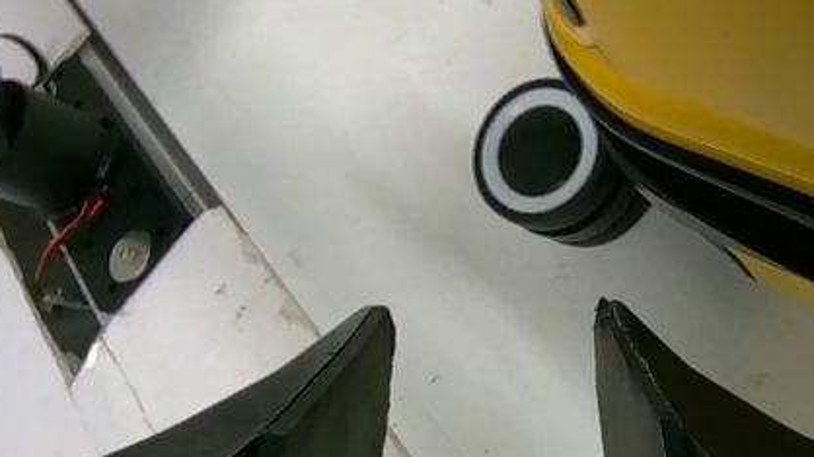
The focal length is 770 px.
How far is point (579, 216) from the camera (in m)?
0.27
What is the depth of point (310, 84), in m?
0.40
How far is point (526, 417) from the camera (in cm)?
29.3
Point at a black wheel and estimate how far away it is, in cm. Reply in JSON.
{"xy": [548, 175], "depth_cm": 26.7}
